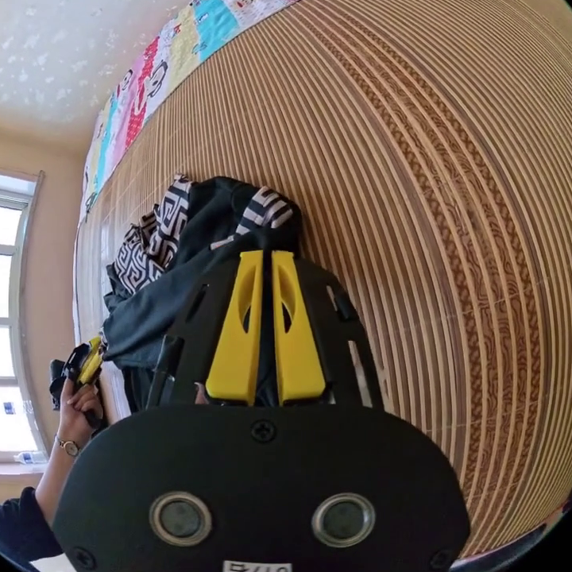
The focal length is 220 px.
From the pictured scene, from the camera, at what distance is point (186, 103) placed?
0.291 metres

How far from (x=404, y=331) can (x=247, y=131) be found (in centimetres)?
26.0

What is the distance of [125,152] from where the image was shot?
43.1cm

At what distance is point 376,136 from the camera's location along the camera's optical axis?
6.02 inches

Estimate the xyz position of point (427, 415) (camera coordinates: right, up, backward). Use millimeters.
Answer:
(108, -100, -136)

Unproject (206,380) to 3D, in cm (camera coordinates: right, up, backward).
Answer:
(-2.4, -3.0, -6.3)

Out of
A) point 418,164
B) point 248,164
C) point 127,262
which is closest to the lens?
point 418,164

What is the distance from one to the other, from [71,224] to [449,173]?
1.664m

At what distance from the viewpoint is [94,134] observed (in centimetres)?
73.7

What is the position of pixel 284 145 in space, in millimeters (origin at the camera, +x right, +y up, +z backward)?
(1, 140, -196)

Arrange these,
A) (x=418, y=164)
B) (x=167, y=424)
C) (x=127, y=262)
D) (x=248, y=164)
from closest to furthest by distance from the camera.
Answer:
1. (x=167, y=424)
2. (x=418, y=164)
3. (x=248, y=164)
4. (x=127, y=262)

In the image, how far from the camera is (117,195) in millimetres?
425

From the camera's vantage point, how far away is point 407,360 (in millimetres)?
147

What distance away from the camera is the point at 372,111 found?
0.152 meters

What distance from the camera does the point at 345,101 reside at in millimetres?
164

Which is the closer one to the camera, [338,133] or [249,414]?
[249,414]

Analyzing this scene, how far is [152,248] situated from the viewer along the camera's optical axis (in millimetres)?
280

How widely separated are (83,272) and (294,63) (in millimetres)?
846

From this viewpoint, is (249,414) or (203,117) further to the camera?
(203,117)

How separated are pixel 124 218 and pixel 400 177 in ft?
1.667

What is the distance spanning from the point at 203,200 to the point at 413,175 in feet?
0.703

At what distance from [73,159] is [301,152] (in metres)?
1.771

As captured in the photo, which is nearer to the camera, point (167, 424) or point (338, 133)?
point (167, 424)
